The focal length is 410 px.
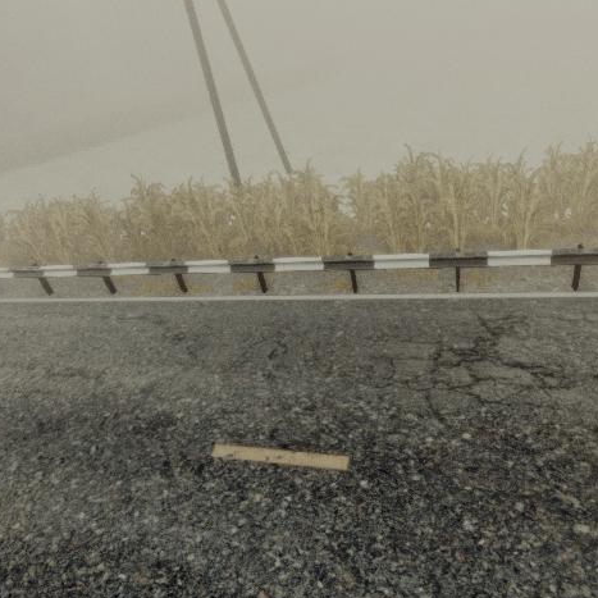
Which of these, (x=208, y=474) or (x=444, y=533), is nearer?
(x=444, y=533)

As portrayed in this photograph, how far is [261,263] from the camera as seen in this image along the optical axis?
325 inches

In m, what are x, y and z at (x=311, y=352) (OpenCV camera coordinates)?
(0.24, 0.85, 6.71)

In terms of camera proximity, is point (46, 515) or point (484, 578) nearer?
point (484, 578)

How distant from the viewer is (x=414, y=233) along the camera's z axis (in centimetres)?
863

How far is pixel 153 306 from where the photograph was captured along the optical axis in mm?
9204

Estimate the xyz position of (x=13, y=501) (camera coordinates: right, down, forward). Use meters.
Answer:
(-3.50, 2.48, 5.59)

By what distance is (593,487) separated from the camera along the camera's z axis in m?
4.00

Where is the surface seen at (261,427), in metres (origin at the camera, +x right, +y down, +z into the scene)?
(-0.46, 1.68, 5.64)

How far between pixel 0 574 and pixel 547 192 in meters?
12.1

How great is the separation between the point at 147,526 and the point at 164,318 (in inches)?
176

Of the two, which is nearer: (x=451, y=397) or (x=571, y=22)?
(x=451, y=397)

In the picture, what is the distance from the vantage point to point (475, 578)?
368 centimetres

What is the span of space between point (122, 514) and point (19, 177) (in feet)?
105

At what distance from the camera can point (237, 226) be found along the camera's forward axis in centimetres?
1130

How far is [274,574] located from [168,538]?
129 centimetres

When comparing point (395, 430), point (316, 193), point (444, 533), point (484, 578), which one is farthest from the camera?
point (316, 193)

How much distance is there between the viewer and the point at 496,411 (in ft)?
16.4

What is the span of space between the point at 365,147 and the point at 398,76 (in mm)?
28250

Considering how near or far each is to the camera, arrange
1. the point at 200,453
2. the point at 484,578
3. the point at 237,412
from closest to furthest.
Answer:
1. the point at 484,578
2. the point at 200,453
3. the point at 237,412

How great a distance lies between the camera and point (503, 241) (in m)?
8.79

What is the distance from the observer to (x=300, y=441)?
17.4 ft
